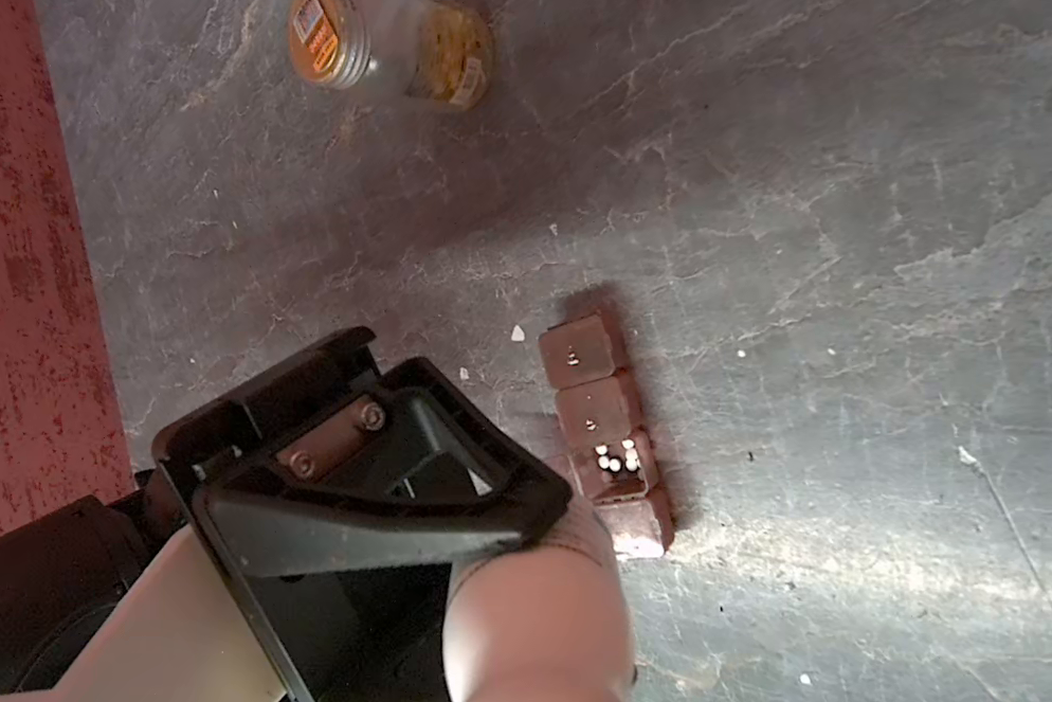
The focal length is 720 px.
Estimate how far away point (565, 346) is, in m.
0.353
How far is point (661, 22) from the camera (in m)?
0.314
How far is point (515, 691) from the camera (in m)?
0.102
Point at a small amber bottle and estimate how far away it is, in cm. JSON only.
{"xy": [383, 43], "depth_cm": 31.3}
